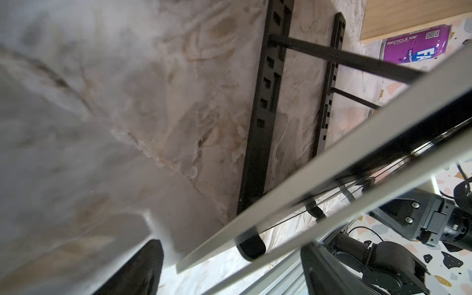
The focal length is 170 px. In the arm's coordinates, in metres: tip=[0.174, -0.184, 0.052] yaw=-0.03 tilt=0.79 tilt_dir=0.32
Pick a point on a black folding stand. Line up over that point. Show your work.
Black folding stand: at (277, 41)
Going straight down, the gripper lands at: (194, 214)
Gap right in the picture ~ 0.080 m
Gap up in the picture ~ 0.126 m
Picture right, in the arm's axes = (cos(yaw), sin(yaw)) = (cos(-0.03), sin(-0.03)) = (1.000, -0.030)
Picture up, in the arm's axes = (-sin(yaw), cos(yaw)) = (0.030, 1.000)
Move = gap right * picture right + gap up * picture up = 0.080 * (1.000, -0.030) + 0.126 * (0.030, 1.000) = (0.084, 0.124) m
Goal = tip + move = (0.174, -0.184) + (0.084, 0.124) = (0.258, -0.060) m
Distance to move = sqrt(0.084**2 + 0.124**2) = 0.150 m
Lined up before moving (within 0.02 m)? 0.150 >= 0.02, so no
